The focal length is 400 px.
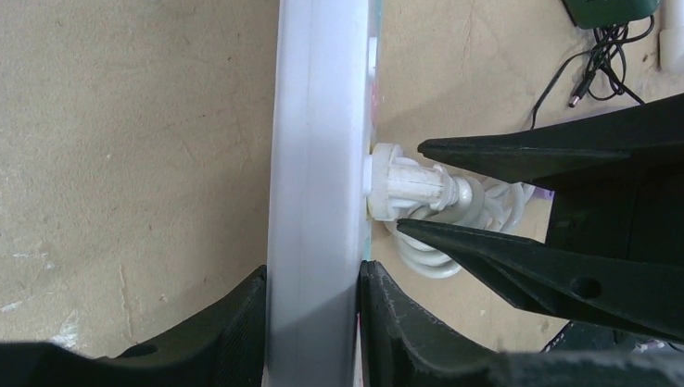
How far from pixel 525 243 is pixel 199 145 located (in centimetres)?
15.0

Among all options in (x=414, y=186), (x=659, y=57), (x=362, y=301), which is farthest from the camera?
(x=659, y=57)

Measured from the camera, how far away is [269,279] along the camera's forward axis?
12.8cm

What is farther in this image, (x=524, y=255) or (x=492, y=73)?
(x=492, y=73)

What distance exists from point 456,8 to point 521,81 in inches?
3.42

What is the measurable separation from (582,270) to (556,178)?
0.170 feet

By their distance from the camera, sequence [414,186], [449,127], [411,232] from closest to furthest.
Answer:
[414,186] → [411,232] → [449,127]

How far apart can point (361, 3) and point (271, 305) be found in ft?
0.331

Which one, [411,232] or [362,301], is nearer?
[362,301]

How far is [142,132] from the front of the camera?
0.579 ft

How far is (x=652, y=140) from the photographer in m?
0.138

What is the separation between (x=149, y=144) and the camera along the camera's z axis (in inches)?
7.05

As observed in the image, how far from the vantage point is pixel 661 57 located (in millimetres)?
424

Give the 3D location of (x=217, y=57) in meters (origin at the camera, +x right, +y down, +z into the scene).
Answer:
(-0.059, -0.064, 0.189)

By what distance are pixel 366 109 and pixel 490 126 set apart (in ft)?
0.644

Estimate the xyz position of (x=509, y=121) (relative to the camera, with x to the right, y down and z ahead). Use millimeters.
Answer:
(130, -56, 310)

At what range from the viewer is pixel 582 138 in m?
0.154

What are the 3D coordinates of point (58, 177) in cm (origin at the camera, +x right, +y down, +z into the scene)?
(-11.7, -0.7, 16.3)

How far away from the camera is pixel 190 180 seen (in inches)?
7.50

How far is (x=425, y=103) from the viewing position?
10.29 inches

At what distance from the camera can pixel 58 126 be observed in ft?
0.526

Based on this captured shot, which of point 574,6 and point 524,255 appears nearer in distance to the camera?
point 524,255

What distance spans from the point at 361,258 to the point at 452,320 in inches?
8.02
